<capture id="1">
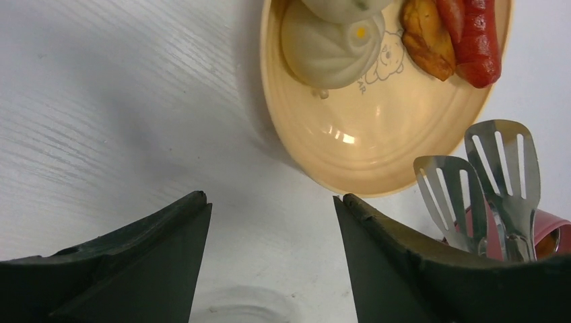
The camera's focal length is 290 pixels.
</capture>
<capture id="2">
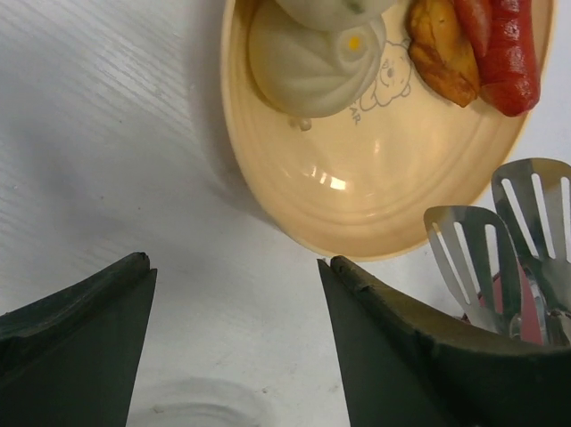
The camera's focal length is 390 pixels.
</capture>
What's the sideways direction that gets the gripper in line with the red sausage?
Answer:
Right
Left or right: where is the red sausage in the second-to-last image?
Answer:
Right
